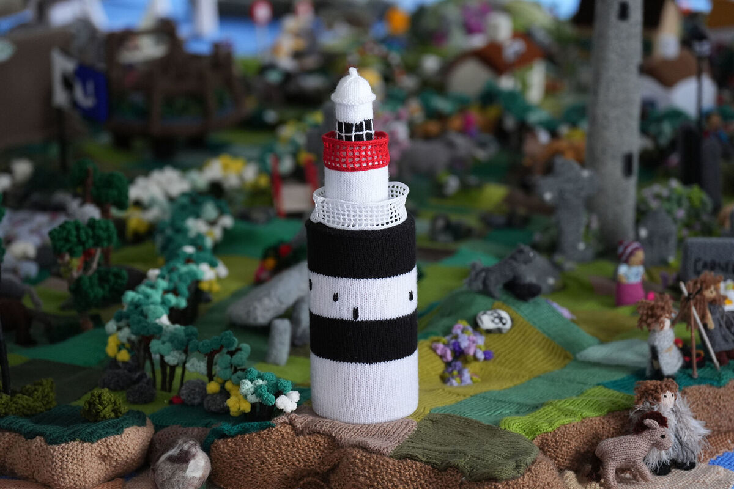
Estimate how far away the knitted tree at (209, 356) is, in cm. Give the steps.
Edges: (229, 330), (199, 373)
Actual span ≈ 5.9 cm
Apparent span = √((229 − 199)² + (373 − 330)²) = 52 px
Focal length ≈ 2180 px
Distance from the camera = focal length × actual span / apparent span = 2180 × 5.9 / 52 = 247.3 cm
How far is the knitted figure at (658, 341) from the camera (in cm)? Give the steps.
Edges: (657, 294), (671, 377)
Actual span ≈ 9.8 cm
Apparent span = √((671 − 657)² + (377 − 294)²) = 84 px
Distance from the camera = focal length × actual span / apparent span = 2180 × 9.8 / 84 = 254.3 cm
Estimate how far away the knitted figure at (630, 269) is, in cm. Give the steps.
Edges: (630, 241), (630, 305)
Actual span ≈ 8.3 cm
Apparent span = 305 − 241 = 64 px
Distance from the camera = focal length × actual span / apparent span = 2180 × 8.3 / 64 = 282.7 cm
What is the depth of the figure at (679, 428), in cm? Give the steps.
Edges: (666, 378), (666, 474)
Actual span ≈ 10.7 cm
Apparent span = 474 − 378 = 96 px
Distance from the camera = focal length × actual span / apparent span = 2180 × 10.7 / 96 = 243.0 cm
